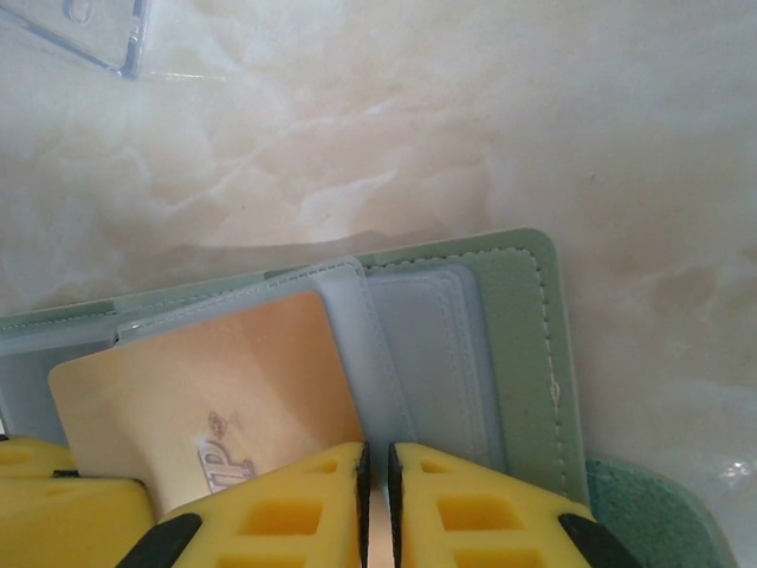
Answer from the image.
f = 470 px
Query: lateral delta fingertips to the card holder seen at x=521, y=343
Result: 25 mm right
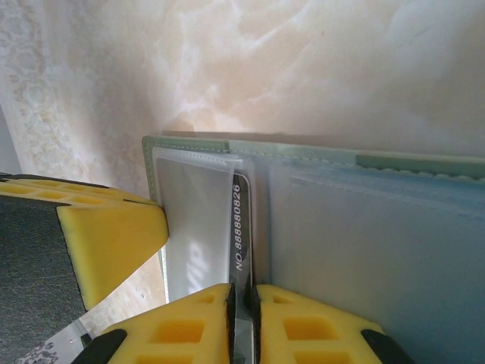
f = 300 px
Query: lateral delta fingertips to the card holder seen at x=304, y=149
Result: 15 mm right
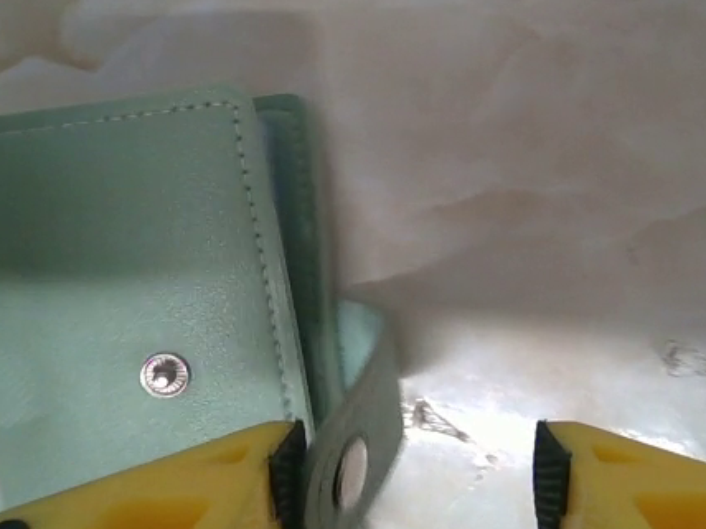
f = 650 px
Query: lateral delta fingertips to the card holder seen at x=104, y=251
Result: 55 mm left
